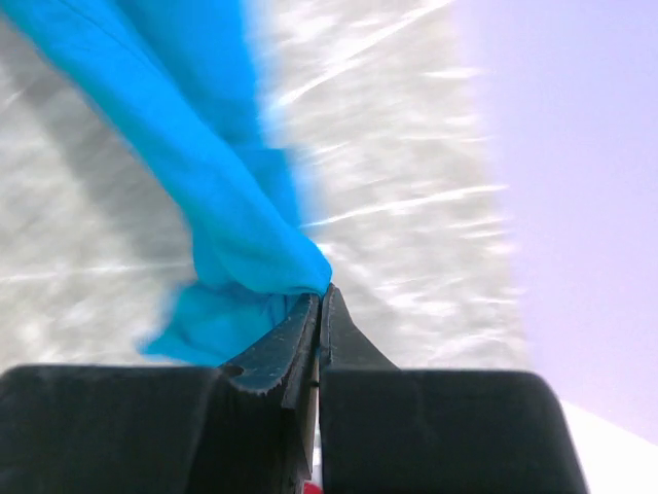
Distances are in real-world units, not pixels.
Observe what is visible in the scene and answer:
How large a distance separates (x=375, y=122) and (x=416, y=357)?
0.300 metres

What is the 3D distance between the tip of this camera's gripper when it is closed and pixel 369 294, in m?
0.334

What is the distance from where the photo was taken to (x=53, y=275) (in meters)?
0.326

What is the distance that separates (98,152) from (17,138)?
53 mm

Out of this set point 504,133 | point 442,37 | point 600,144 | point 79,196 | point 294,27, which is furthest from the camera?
point 504,133

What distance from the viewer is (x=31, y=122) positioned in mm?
305

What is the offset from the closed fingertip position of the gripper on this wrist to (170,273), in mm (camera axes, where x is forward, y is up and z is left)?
(219, -7, 147)

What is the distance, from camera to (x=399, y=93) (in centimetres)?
45.6

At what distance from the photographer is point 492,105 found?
50.0 centimetres

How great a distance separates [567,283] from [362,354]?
53.3cm

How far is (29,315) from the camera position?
0.322m

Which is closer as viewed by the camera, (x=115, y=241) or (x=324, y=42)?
(x=115, y=241)

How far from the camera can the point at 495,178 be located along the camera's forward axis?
21.55 inches

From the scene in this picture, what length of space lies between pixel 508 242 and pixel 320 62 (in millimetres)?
363

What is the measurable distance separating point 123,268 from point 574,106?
469mm

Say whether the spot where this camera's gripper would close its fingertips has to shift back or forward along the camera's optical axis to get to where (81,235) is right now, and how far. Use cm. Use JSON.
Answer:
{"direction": "forward", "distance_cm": 18.2}

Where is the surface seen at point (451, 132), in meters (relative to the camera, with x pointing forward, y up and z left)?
(0.500, 0.140, -0.142)

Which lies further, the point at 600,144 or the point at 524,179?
the point at 524,179

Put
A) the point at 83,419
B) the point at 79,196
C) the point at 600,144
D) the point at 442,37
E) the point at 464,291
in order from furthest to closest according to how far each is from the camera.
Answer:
1. the point at 464,291
2. the point at 442,37
3. the point at 600,144
4. the point at 79,196
5. the point at 83,419

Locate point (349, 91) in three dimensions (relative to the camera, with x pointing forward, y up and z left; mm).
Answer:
(426, 162, -13)

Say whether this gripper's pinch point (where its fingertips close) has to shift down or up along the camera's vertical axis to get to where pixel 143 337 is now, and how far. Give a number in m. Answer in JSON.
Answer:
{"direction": "down", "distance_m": 0.065}

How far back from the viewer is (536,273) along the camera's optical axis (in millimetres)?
564

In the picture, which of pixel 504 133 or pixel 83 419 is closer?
pixel 83 419

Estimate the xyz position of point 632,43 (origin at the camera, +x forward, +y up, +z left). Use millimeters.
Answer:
(354, 178, -262)

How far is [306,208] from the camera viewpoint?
42.4cm

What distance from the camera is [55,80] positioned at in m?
0.308

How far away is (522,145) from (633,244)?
16.4cm
